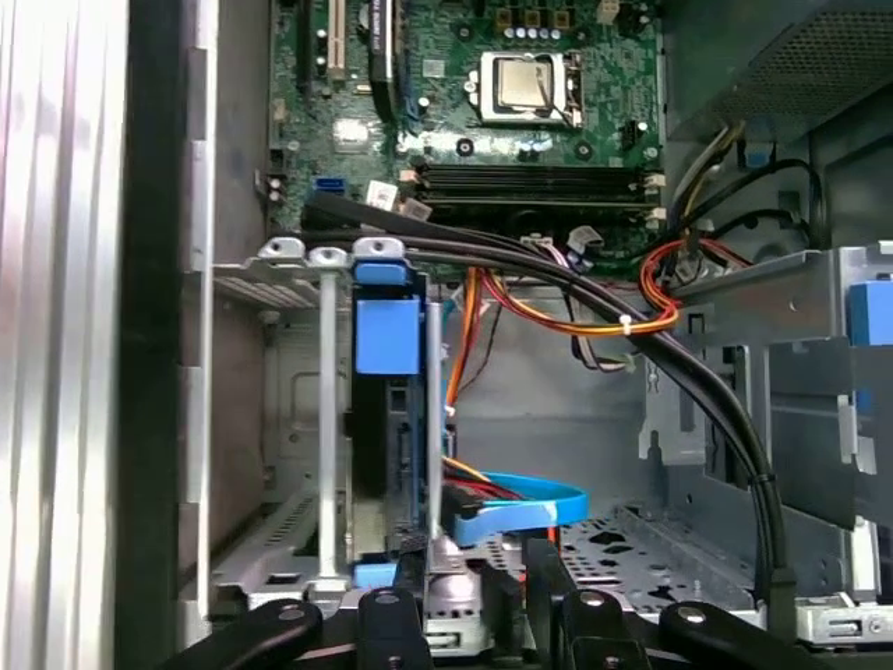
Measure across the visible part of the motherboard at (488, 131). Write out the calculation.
Real size ≈ 24.5 cm
Edges: (269, 131), (659, 131)
Apparent size = 659 - 269 = 390 px
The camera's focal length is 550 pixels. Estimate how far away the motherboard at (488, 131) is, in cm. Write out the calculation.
Distance = focal length × real size / apparent size = 550 × 24.5 / 390 = 34.6 cm
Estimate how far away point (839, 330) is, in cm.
20.2
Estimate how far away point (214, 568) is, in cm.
20.2
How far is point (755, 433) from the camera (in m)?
0.226
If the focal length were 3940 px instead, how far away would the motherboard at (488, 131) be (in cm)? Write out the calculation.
Distance = focal length × real size / apparent size = 3940 × 24.5 / 390 = 247.5 cm
